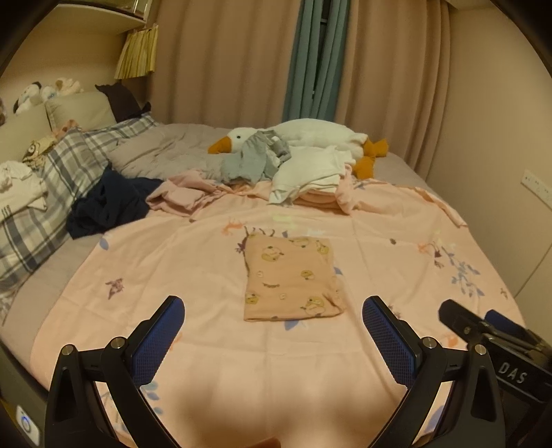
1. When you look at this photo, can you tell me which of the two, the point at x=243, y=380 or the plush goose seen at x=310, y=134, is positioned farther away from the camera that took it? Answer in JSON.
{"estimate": "plush goose seen at x=310, y=134"}
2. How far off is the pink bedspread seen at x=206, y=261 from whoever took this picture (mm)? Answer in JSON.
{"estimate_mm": 456}
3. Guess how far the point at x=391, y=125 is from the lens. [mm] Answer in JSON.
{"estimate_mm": 1246}
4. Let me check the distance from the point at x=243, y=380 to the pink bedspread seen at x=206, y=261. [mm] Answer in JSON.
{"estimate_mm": 272}
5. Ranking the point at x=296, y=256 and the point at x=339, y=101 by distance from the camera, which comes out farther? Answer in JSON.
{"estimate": "point at x=339, y=101"}
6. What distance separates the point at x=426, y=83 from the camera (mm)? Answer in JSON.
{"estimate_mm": 1001}
